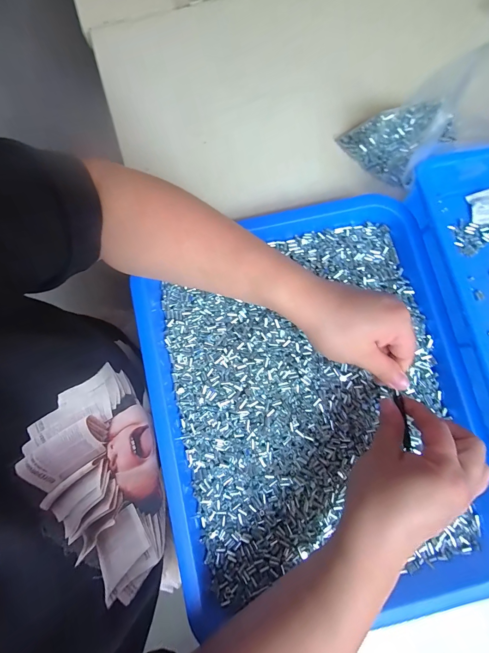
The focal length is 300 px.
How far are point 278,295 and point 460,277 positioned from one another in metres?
0.230

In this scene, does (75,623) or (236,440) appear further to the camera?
(236,440)

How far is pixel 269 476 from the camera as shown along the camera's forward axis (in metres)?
0.284

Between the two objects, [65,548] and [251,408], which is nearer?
[65,548]

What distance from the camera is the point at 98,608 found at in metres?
0.191

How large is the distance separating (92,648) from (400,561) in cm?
20.0

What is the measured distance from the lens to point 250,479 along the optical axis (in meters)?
0.292

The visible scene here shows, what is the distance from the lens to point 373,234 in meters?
0.331

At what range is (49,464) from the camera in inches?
7.86

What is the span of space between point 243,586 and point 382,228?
0.384m

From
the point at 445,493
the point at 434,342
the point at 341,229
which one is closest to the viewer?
the point at 445,493

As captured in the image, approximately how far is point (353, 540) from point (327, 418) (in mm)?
105

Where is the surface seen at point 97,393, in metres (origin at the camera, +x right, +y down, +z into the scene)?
(-0.108, 0.048, 0.222)

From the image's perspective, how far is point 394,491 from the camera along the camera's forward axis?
8.34 inches

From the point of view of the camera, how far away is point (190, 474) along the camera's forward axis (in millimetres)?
299

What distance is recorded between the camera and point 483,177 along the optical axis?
345 millimetres

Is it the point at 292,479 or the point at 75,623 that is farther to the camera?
the point at 292,479

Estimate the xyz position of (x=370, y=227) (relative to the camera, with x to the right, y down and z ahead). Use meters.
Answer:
(0.139, -0.110, 0.331)

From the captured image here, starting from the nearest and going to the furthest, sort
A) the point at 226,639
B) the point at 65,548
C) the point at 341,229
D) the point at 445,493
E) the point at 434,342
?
1. the point at 65,548
2. the point at 445,493
3. the point at 226,639
4. the point at 434,342
5. the point at 341,229

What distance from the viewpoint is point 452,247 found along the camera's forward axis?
1.098 feet

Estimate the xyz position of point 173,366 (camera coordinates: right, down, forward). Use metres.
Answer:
(-0.072, 0.040, 0.308)

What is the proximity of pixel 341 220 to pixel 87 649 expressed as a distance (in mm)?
387

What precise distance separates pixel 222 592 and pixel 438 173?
48.6 centimetres
